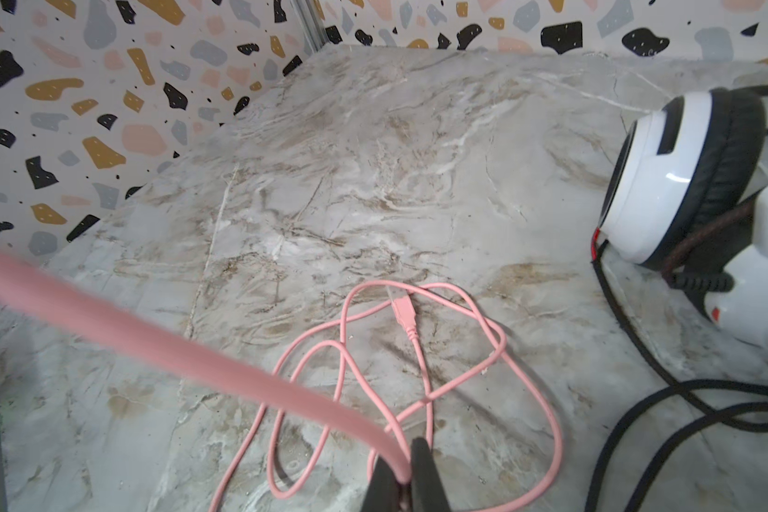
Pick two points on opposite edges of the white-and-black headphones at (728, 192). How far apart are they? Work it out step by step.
Physical size ≈ 11.7 cm
Opposite edges: (728, 90), (728, 330)
Size in pixels = 330 − 90 = 240 px
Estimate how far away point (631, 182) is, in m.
0.180
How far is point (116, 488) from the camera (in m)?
0.240
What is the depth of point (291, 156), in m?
0.449
